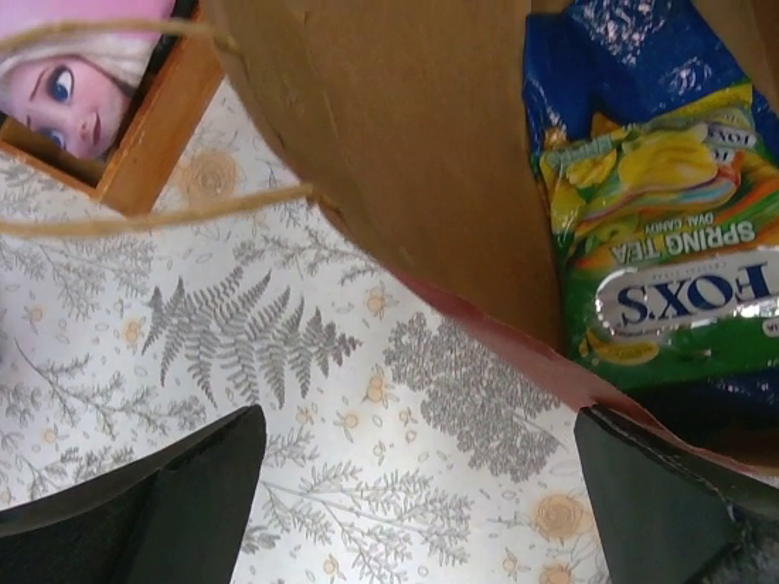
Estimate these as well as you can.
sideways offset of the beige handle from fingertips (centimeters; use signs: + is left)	14.8
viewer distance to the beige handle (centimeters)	35.2
